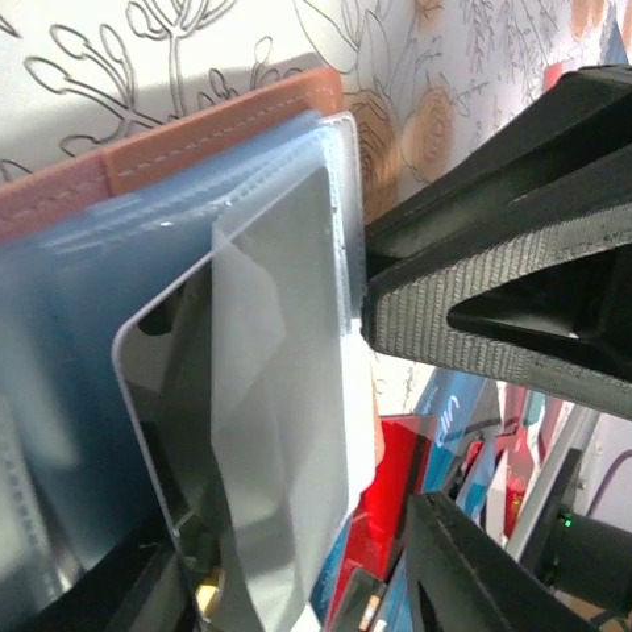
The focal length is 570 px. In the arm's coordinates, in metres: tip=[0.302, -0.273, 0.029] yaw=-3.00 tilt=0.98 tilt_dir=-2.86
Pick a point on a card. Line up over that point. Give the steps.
Card: at (266, 396)
Going straight down, the gripper lands at: (263, 499)
Gap right in the image ≈ 0.003 m
Gap up in the image ≈ 0.019 m
Image right, in the arm's axes = (cos(yaw), sin(yaw)) = (cos(-3.00), sin(-3.00)) = (-0.990, -0.141)
Image up, in the arm's axes = (-sin(yaw), cos(yaw)) = (0.141, -0.990)
Move = gap right · image right + gap up · image up = 0.003 · (-0.990, -0.141) + 0.019 · (0.141, -0.990) = (0.000, -0.019) m
New position = tip + move = (0.302, -0.273) + (0.000, -0.019) = (0.302, -0.292) m
Length of the move = √(0.000² + (-0.019)²) = 0.019 m
Lined up before moving (within 0.02 m)? 0.019 < 0.02, so yes
